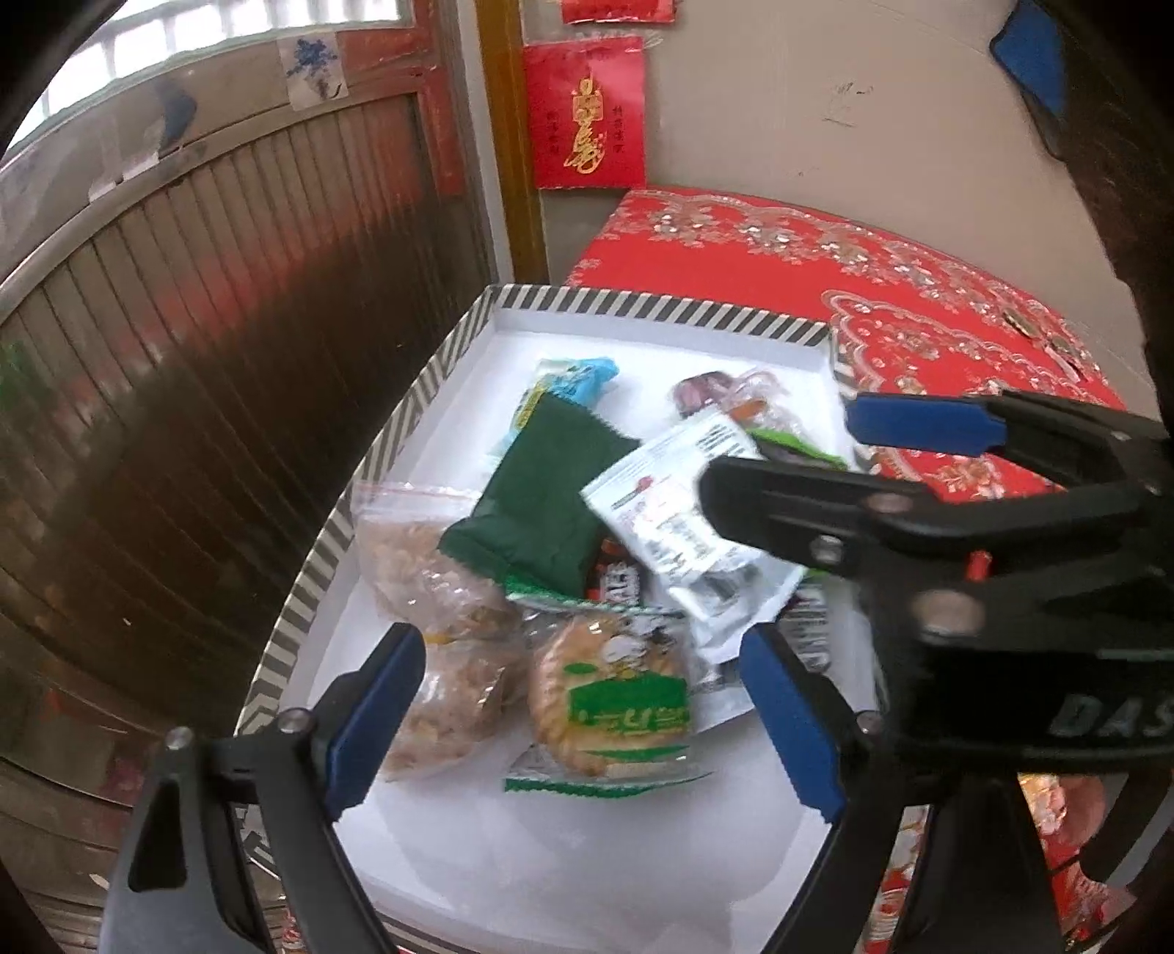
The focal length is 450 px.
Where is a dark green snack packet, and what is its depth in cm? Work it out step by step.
Position in the image: (532, 528)
Edge pixels: (496, 470), (604, 533)
Apparent size = √((604 − 496)² + (533 − 470)²) = 125 px
Real size ≈ 4.7 cm
Depth = focal length × real size ÷ apparent size = 450 × 4.7 ÷ 125 = 16.9 cm
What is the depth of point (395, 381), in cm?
47.9
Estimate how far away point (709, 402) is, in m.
0.197
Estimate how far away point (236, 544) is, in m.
0.290
